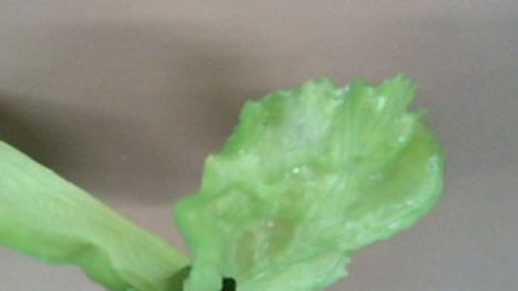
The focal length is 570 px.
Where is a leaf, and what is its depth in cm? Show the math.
Location: (15, 201)
Edge pixels: (23, 251), (66, 181)
Span in pixels = √((66 - 23)² + (251 - 181)²) = 82 px
True span ≈ 2.2 cm
Distance = focal length · true span / span in pixels = 570 · 2.2 / 82 = 15.3 cm
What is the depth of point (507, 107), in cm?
26.3
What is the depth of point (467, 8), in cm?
24.3
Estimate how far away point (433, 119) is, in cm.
26.6
